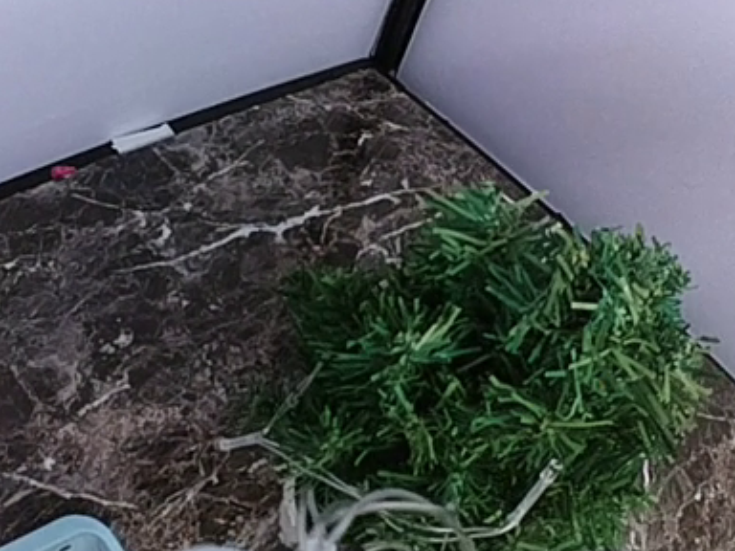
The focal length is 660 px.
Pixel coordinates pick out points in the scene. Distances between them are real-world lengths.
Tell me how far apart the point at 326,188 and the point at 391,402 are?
0.43 meters

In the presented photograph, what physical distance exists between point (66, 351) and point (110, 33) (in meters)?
0.27

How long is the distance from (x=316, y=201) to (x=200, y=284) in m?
0.15

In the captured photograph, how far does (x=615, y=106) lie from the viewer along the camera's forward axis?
669 millimetres

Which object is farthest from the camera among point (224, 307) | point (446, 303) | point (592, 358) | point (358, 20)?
point (358, 20)

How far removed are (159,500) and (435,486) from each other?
24.5 centimetres

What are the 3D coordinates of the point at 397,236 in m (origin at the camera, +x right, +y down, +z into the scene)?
(0.027, -0.036, 0.601)

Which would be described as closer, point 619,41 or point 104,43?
point 104,43

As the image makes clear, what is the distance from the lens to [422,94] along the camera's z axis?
0.84 meters

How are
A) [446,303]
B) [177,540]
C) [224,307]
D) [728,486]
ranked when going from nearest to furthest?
[446,303] < [177,540] < [224,307] < [728,486]

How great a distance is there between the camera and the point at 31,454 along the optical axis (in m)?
0.37

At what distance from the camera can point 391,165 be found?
2.174ft

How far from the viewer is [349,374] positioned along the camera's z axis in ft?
0.73

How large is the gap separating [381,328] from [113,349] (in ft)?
0.96

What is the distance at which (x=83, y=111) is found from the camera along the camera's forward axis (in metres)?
0.53

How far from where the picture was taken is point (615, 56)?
0.64 m

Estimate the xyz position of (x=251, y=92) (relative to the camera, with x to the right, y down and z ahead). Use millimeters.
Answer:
(-127, -202, 699)

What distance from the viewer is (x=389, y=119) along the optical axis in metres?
0.71

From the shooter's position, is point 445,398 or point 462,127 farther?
point 462,127

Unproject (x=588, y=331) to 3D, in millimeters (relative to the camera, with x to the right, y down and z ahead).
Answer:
(65, 17, 187)

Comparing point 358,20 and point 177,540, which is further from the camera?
point 358,20

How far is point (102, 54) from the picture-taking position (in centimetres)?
50.6

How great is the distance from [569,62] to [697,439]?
0.42 metres
